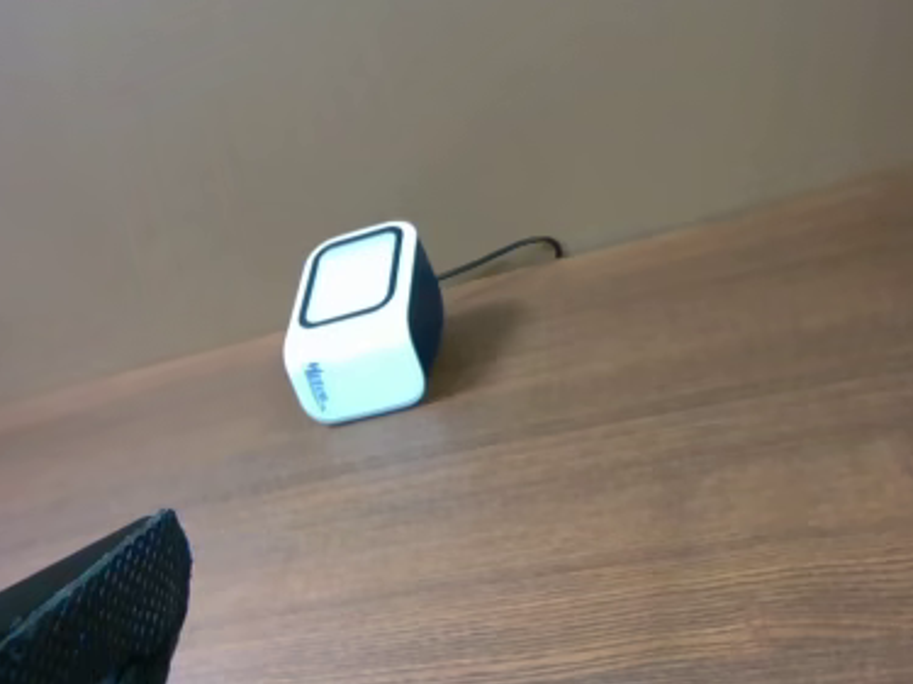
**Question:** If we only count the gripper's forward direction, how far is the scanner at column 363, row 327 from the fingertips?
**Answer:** 14.4 in

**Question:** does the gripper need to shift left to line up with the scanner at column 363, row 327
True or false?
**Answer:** true

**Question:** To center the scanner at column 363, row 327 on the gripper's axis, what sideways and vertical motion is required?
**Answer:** left: 5.2 in, then down: 6.7 in

